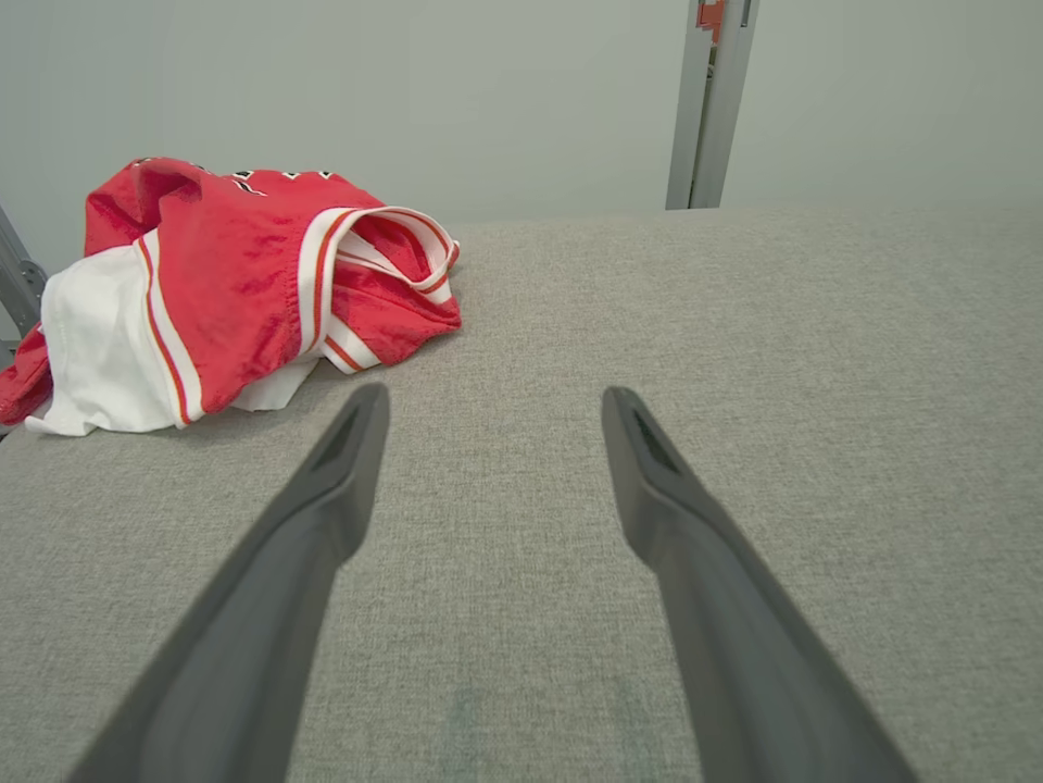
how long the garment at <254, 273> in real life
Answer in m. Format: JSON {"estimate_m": 0.230}
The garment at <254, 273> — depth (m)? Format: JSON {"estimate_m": 0.241}
